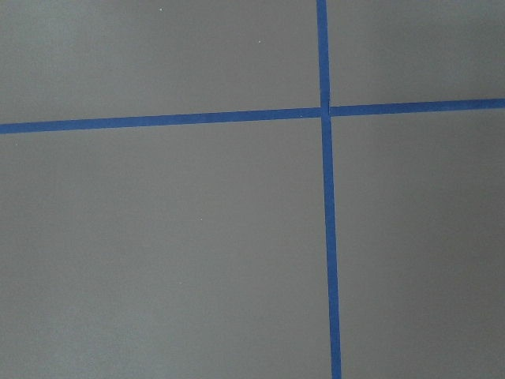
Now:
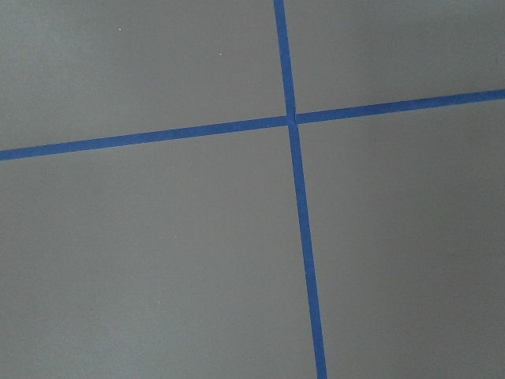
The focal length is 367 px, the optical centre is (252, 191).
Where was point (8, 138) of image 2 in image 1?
[40, 110]
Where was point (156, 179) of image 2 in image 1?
[186, 161]
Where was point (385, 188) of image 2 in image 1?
[412, 186]
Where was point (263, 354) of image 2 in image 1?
[279, 342]
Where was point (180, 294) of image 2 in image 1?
[201, 277]
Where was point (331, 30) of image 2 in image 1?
[370, 26]
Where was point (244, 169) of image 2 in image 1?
[274, 158]
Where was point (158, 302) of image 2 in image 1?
[179, 283]
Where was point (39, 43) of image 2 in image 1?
[79, 17]
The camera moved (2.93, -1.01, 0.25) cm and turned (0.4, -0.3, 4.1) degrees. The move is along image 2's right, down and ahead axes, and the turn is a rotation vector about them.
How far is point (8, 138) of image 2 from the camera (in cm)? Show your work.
Match in image 1: (40, 110)
Lens distortion: small
With the camera's turn undone = (40, 110) rotated by (-0.4, 0.3, -4.1) degrees = (38, 128)
Disparity in x = 38 - 8 = 30 px
Pixels from centre = 38 - 252 = -214 px
Depth = (focal length × move right - pixels from centre × move ahead) / disparity = (367 × 2.93 - (-214) × 0.25) / 30 = (1075.31 - (-53.5)) / 30 = 1128.81 / 30 = 37.6 cm
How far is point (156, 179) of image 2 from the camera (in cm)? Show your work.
Match in image 1: (186, 161)
Lens distortion: small
With the camera's turn undone = (186, 161) rotated by (-0.4, 0.3, -4.1) degrees = (186, 168)
Disparity in x = 186 - 156 = 30 px
Pixels from centre = 186 - 252 = -66 px
Depth = (focal length × move right - pixels from centre × move ahead) / disparity = (367 × 2.93 - (-66) × 0.25) / 30 = (1075.31 - (-16.5)) / 30 = 1091.81 / 30 = 36.4 cm
